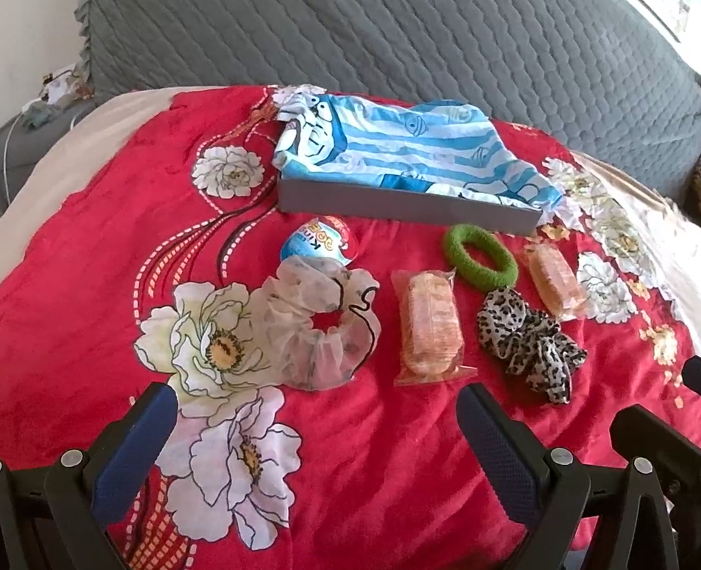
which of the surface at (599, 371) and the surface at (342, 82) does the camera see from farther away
The surface at (342, 82).
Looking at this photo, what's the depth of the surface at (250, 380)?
21.5 centimetres.
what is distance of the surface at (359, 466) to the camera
18.2 centimetres.
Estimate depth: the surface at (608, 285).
31.8 centimetres.
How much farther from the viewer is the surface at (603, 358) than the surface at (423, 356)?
3.4 centimetres.
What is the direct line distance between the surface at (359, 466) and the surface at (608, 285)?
35.4 centimetres.
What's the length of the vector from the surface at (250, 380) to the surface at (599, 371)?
30.7 centimetres.
